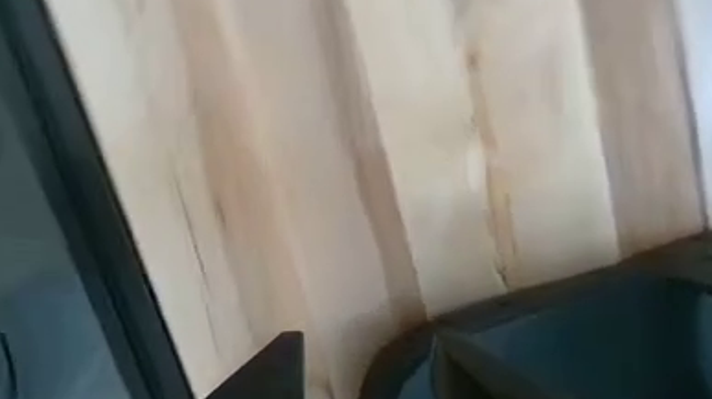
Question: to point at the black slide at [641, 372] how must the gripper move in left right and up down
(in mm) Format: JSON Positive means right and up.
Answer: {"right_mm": 122, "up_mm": -78}

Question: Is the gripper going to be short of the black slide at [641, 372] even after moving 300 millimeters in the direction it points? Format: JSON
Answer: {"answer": false}

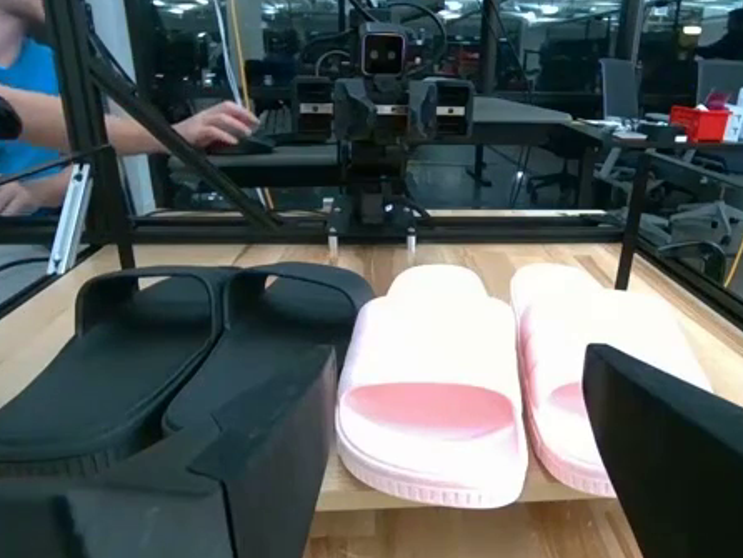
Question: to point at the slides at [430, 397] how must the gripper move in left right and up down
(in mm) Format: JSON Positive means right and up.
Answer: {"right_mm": -3, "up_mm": -90}

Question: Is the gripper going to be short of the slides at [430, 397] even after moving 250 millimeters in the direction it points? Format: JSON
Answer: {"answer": false}

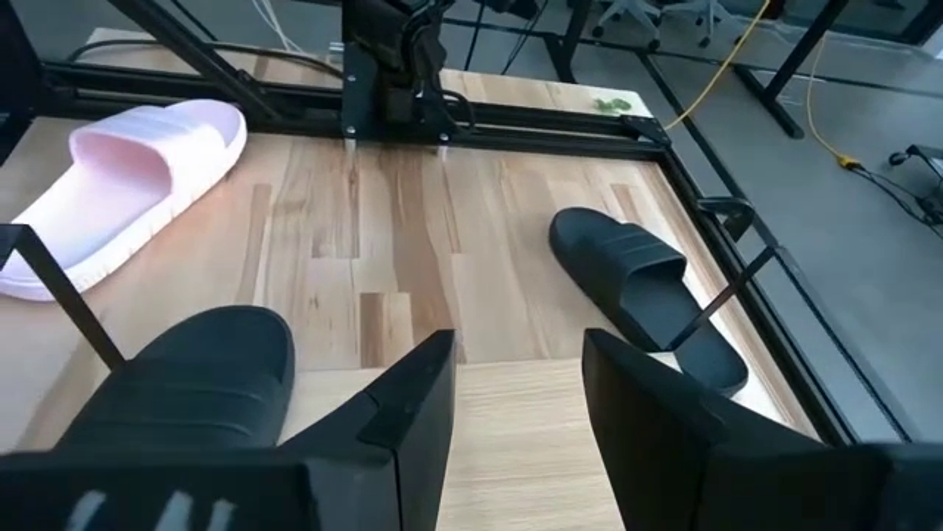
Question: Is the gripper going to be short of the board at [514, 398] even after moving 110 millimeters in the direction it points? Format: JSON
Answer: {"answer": true}

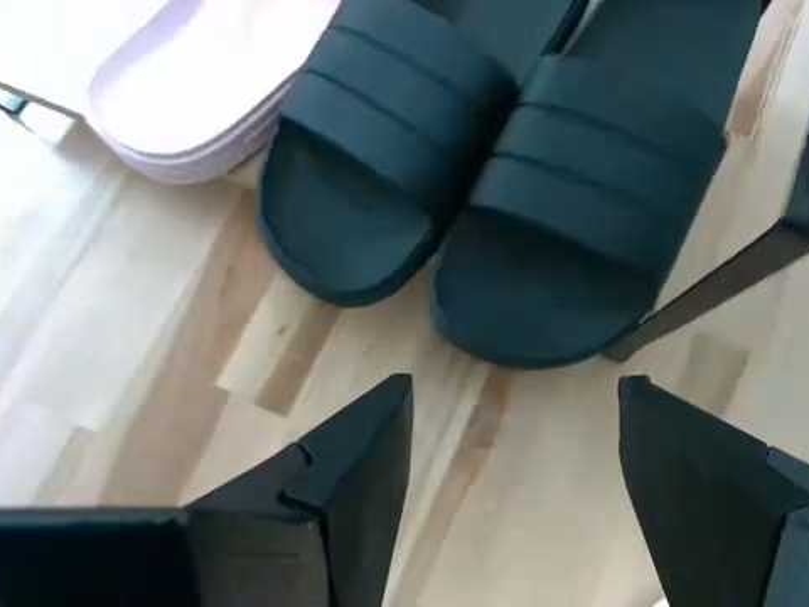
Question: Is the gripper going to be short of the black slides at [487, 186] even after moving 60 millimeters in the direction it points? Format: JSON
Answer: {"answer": true}

